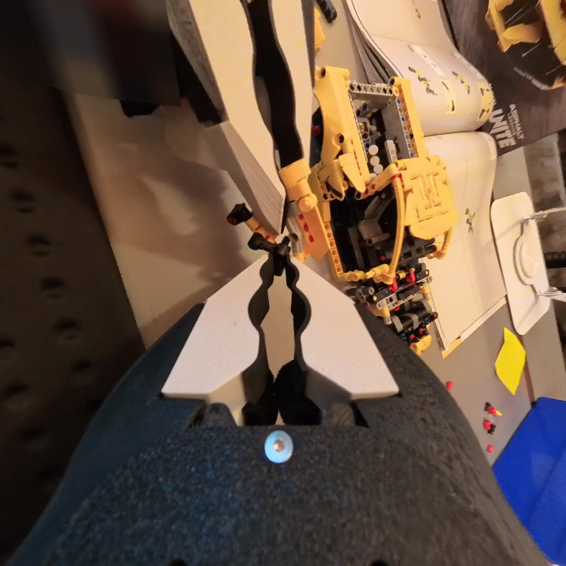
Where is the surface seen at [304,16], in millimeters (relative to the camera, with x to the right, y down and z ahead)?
(10, -123, 110)

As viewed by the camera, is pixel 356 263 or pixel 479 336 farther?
pixel 479 336

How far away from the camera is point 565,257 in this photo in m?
1.338

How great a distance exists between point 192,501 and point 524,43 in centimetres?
53.8

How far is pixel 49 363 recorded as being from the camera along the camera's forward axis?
113 mm

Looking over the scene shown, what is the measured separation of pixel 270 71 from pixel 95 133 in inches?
4.45

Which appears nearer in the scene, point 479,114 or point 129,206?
point 129,206

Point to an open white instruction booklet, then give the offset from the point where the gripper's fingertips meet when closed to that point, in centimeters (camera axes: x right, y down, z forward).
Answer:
[453, 275], offset (22.5, 0.6, 16.0)

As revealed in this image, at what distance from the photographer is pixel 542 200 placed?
91.73 inches

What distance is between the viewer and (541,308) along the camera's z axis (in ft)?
1.420

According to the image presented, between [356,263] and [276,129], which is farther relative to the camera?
[356,263]

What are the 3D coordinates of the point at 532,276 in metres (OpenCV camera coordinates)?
(0.428, -0.010, 0.407)

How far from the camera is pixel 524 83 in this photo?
315 millimetres

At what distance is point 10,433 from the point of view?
0.346ft

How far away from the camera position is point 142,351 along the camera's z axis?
14.3 cm

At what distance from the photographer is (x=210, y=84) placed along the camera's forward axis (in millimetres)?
81

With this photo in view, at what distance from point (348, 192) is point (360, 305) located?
0.145m

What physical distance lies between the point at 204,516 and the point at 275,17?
159 millimetres
